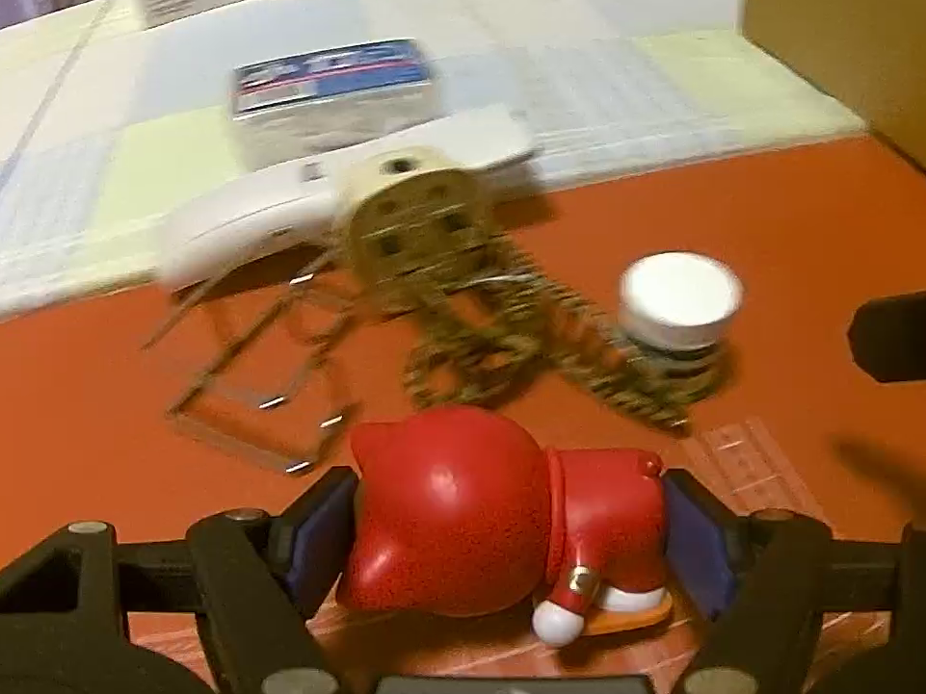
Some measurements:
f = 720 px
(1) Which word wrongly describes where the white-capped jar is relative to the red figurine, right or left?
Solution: left
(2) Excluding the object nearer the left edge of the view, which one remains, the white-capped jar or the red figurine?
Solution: the white-capped jar
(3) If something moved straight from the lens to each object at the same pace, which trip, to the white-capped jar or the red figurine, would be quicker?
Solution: the red figurine
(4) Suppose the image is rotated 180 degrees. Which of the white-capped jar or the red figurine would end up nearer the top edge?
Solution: the red figurine
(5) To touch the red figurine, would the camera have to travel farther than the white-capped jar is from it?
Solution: no
